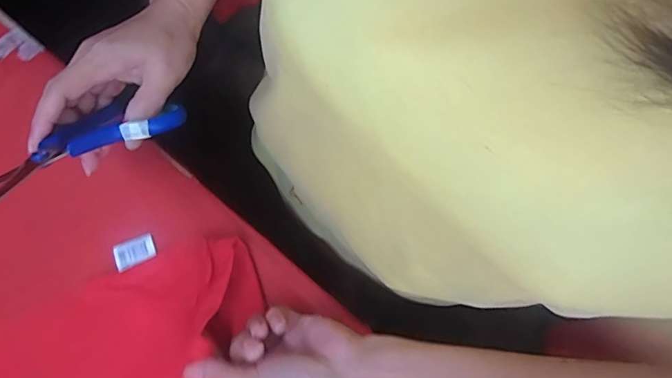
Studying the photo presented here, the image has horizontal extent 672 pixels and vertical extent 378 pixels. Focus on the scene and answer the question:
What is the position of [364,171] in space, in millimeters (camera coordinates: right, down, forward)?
(14, -10, 257)

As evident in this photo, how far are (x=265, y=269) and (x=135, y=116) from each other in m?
0.162

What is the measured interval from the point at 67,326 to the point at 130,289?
56mm

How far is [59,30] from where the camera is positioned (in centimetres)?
101.1

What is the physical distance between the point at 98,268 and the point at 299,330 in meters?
0.171

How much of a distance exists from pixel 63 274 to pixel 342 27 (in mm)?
303

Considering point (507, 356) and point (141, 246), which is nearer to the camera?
point (507, 356)

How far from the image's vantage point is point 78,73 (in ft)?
0.923

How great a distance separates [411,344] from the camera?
1.022ft

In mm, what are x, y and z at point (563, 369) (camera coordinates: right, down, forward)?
(122, 99, 292)

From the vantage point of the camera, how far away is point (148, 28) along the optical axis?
0.317 metres

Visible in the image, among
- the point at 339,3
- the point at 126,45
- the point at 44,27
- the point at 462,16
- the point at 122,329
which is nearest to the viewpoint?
the point at 462,16

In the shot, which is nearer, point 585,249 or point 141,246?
point 585,249

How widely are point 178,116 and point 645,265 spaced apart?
25.7cm

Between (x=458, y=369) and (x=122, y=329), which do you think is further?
(x=122, y=329)

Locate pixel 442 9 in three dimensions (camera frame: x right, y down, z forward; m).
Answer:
(0.039, -0.069, 0.185)

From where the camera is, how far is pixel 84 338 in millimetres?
354

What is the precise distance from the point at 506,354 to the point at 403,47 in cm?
20.2

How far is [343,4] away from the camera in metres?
0.203

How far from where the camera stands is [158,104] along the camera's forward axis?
305 mm

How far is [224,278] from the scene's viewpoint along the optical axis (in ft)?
1.169

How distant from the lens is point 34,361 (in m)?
0.349

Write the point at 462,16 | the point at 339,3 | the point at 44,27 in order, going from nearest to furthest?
the point at 462,16
the point at 339,3
the point at 44,27
